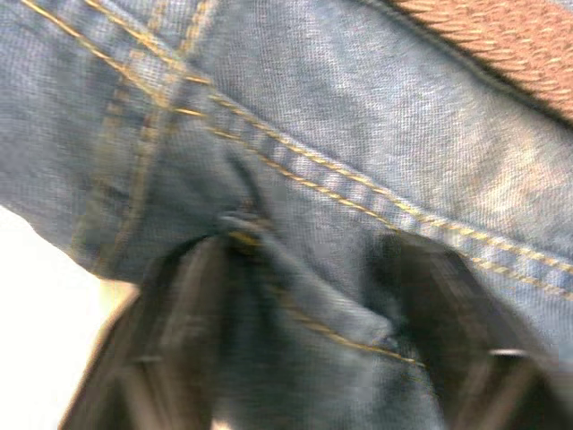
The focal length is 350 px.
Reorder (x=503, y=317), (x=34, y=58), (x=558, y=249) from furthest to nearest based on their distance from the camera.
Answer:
(x=558, y=249), (x=34, y=58), (x=503, y=317)

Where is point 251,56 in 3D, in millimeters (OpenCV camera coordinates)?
(-10, -43, 97)

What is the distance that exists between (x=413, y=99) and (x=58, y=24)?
3.86 inches

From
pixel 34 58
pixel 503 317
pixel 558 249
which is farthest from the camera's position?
pixel 558 249

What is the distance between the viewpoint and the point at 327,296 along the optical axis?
0.301ft

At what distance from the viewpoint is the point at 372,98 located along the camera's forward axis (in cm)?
10.7

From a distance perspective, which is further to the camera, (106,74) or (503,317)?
(106,74)

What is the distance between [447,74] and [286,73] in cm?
5.4

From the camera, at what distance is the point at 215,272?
0.257ft

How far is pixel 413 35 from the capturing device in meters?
0.11

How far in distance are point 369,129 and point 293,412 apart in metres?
0.08

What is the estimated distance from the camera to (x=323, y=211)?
9.5 centimetres

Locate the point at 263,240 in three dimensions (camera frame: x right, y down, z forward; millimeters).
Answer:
(-6, 7, 92)

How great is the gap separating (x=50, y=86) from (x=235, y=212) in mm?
53

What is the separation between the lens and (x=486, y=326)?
6.0 centimetres

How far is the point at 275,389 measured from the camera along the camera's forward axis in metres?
0.09

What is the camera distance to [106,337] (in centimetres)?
6.1

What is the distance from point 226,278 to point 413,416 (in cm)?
5.9

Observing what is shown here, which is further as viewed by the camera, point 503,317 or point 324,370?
point 324,370

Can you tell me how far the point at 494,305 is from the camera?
64mm

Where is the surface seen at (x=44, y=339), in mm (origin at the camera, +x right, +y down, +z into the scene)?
(-71, 37, 101)

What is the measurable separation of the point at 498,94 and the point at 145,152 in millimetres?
112
